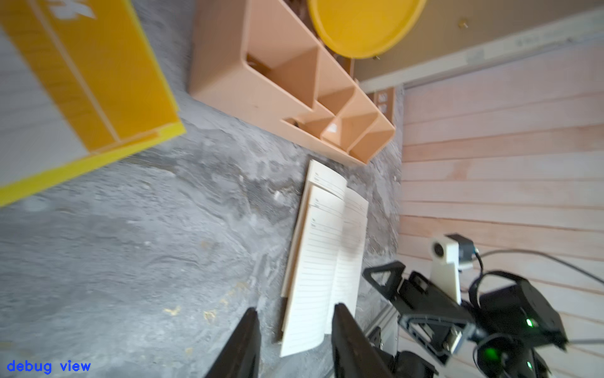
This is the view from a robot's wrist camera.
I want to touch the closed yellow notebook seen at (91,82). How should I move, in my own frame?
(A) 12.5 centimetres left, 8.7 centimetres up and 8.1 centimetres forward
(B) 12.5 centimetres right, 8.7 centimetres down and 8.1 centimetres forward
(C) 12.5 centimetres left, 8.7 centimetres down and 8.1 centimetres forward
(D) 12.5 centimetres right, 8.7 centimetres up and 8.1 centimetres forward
A
